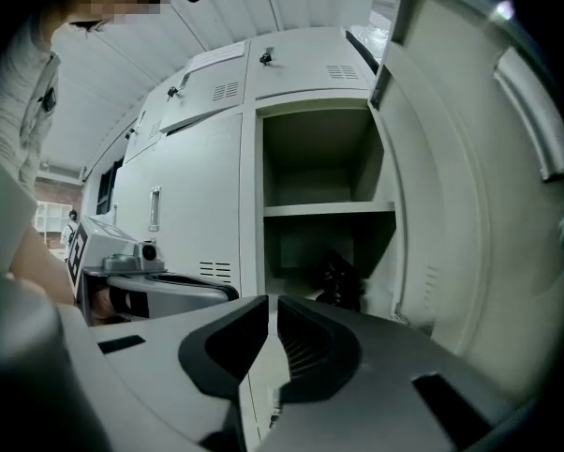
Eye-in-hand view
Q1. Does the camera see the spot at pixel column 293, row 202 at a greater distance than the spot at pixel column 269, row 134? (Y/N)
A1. Y

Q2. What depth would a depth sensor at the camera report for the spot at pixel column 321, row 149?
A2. It's 0.414 metres away.

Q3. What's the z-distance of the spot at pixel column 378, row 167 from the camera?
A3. 0.312 metres or so.

